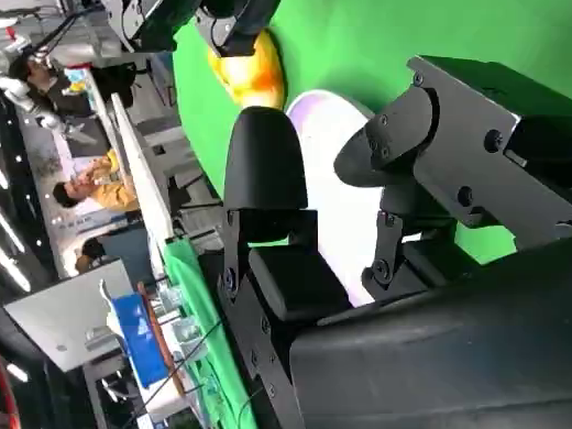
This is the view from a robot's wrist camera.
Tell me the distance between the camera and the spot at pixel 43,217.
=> 16.8 feet
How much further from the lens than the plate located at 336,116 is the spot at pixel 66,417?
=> 16.3 feet
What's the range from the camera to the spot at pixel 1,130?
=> 16.0 feet
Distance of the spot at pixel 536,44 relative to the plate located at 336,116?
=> 0.5 feet
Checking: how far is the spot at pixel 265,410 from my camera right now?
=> 2.9 feet
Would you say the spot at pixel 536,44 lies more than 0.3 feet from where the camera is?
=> yes
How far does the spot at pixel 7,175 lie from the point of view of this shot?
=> 16.1 feet
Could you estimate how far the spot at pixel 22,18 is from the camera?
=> 8.0 feet
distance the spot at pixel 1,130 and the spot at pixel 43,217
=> 3.6 feet
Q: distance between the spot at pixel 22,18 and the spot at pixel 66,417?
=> 15.8 feet
